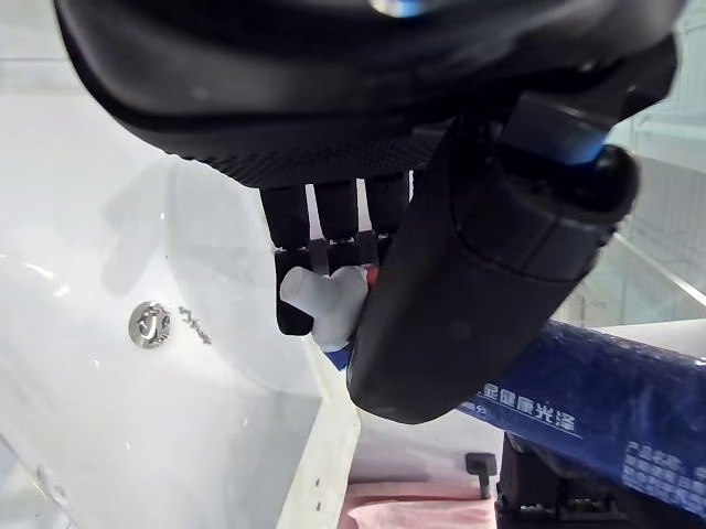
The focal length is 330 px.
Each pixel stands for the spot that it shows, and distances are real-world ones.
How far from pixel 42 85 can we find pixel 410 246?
11.56 inches

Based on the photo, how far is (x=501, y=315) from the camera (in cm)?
5.9

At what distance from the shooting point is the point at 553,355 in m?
0.092

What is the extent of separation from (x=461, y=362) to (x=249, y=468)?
0.410m

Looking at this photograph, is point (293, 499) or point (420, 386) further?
point (293, 499)

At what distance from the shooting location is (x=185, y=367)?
406 mm

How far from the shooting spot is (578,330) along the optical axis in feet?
0.317

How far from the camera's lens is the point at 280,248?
139mm

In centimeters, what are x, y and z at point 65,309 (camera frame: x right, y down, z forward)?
(-26.9, 2.8, 29.8)

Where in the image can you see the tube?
(618,402)

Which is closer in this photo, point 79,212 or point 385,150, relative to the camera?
point 385,150

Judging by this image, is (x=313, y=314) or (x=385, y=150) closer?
(x=385, y=150)

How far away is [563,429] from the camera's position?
8.7 cm

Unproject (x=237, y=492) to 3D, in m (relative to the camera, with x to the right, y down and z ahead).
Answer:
(-0.143, 0.234, 0.366)

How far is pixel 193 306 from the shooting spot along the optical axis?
1.284 feet

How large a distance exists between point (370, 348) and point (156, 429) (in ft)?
1.301

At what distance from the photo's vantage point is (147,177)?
32.1cm

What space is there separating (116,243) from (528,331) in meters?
0.390
